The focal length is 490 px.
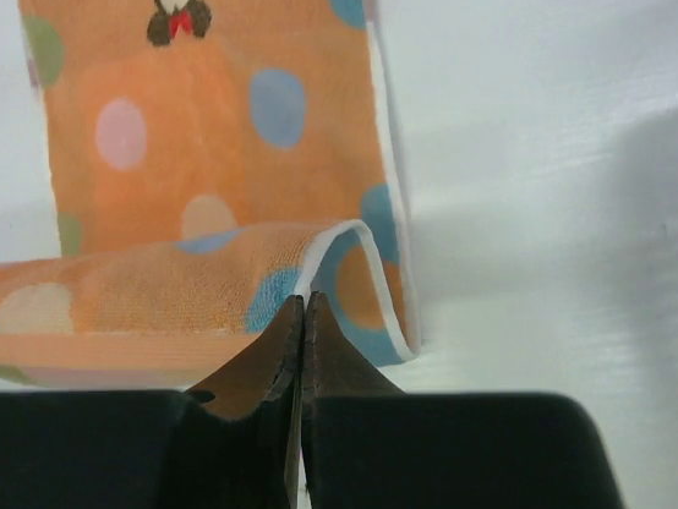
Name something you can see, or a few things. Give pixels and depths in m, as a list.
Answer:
- orange dotted towel [176, 131]: 0.296 m
- bench [543, 131]: 0.239 m

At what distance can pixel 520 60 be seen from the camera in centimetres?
23.9

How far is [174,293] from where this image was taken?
183mm

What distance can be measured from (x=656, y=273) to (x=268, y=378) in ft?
0.718

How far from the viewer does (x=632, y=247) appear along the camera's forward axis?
9.17 inches

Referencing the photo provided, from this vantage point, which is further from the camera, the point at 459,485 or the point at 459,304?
the point at 459,304

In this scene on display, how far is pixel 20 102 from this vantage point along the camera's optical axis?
33.5 centimetres

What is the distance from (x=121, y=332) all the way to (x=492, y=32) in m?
0.221

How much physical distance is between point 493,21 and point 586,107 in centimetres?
6.2

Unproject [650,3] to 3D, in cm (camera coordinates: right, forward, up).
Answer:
(14.2, 22.0, 11.5)

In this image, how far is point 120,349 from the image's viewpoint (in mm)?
184

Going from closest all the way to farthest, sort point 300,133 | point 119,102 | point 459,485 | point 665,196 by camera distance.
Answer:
point 459,485 → point 665,196 → point 300,133 → point 119,102

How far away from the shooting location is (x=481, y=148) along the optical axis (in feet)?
0.815

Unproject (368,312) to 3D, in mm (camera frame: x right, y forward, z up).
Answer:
(15, 251, -30)

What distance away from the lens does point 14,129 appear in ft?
1.114

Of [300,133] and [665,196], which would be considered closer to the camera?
[665,196]

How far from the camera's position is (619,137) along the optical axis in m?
0.229

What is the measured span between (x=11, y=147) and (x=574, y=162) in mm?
371
